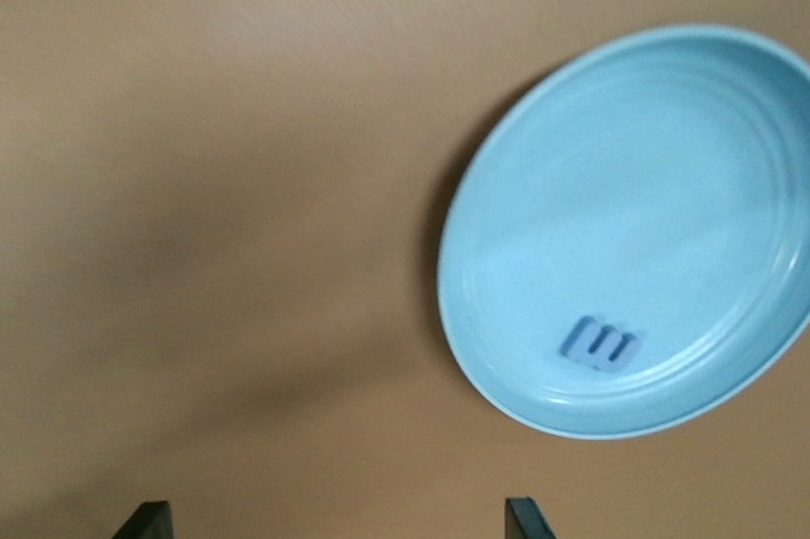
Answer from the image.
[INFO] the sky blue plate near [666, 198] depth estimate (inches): 11
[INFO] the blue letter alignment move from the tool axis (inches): right by 5, then up by 1
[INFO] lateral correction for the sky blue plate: right
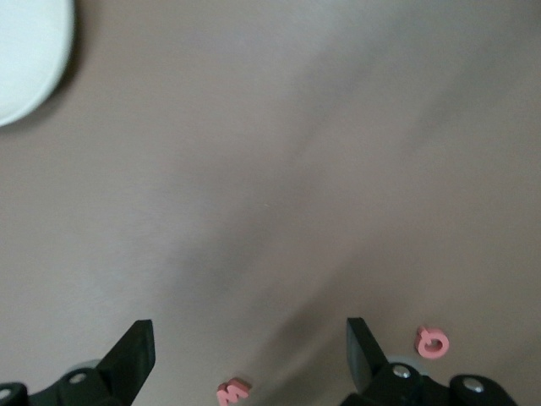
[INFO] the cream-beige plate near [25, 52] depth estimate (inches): 10
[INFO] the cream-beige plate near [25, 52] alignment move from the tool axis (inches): left by 7, then up by 7
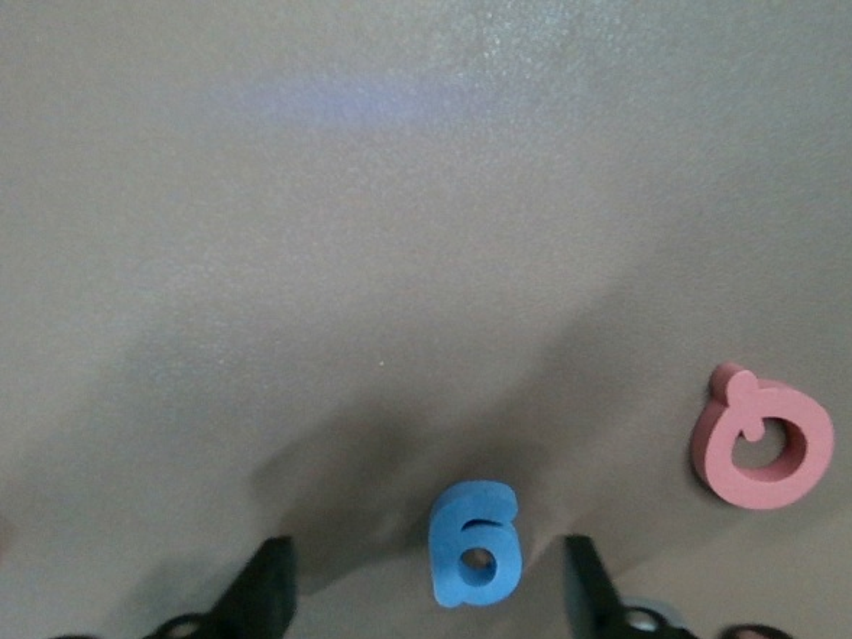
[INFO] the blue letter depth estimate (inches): 6
